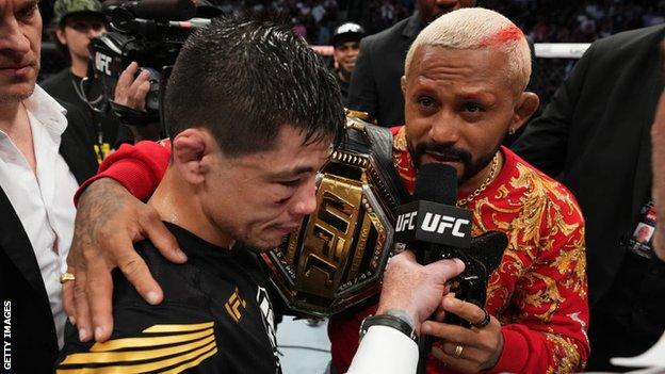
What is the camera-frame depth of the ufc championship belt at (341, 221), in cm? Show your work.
Opposite edges: (392, 133), (282, 307)
Actual size across the line of sight ≈ 31.6 cm
Apparent size = √((392 - 282)² + (307 - 133)²) = 206 px
Focal length ≈ 630 px
Depth = focal length · actual size / apparent size = 630 · 31.6 / 206 = 96.6 cm
